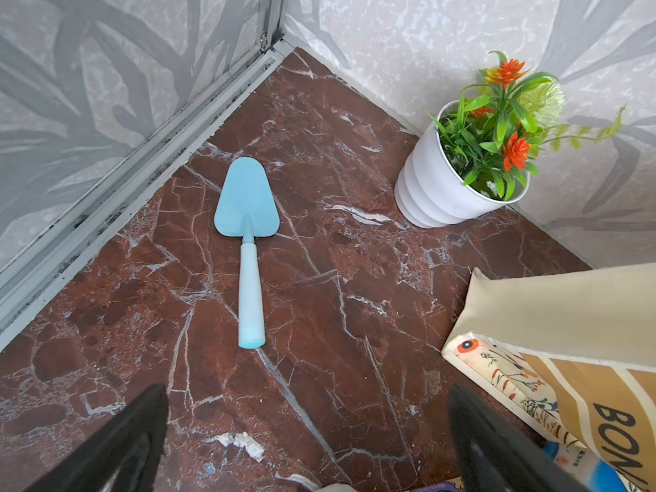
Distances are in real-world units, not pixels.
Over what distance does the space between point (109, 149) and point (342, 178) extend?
0.292 metres

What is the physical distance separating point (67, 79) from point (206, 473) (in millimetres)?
350

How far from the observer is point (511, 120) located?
0.255m

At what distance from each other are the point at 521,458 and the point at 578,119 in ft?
1.612

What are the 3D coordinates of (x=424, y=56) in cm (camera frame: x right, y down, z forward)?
(14.1, -26.3, 41.7)

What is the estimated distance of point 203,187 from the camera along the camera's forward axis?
0.315 metres

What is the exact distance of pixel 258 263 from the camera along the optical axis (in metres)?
0.311

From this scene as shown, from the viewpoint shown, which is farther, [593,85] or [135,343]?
[593,85]

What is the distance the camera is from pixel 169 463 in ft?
0.756

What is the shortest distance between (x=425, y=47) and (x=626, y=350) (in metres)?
0.398

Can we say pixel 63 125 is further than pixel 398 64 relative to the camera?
No

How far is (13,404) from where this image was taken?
0.676ft

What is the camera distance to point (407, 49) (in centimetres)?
41.8

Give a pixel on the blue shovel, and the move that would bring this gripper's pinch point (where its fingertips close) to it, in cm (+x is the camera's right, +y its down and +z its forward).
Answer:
[248, 238], offset (-8.3, -5.8, 20.7)

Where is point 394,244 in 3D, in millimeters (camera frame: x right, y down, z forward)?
(90, -2, 386)

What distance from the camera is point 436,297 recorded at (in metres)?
0.382

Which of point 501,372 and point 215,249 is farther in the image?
point 501,372

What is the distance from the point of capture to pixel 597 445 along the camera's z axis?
0.296 m
